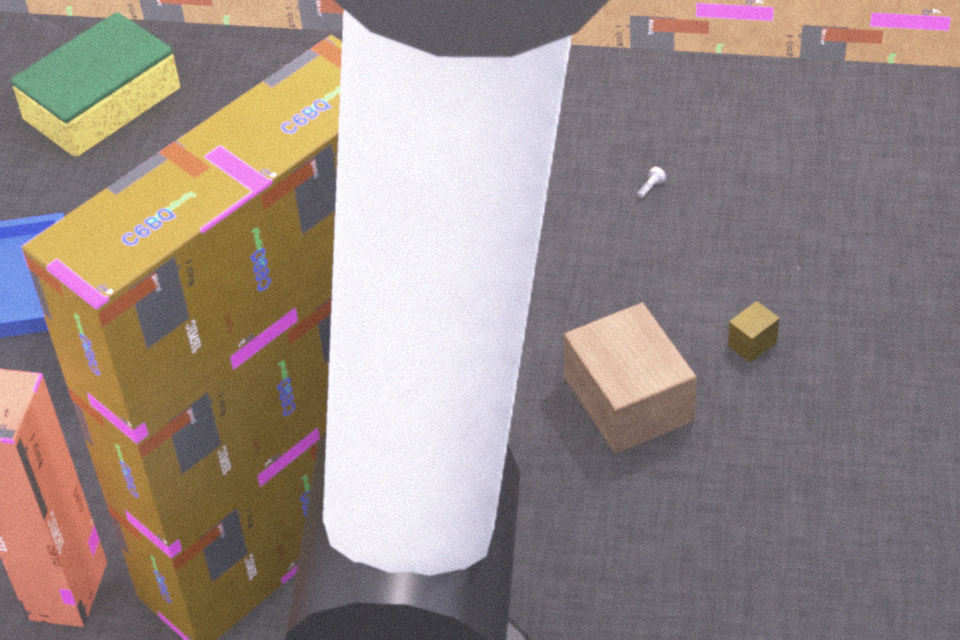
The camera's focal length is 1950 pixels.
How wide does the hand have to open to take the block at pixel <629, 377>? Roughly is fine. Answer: 7 cm
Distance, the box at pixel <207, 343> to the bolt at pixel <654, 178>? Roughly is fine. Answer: 47 cm
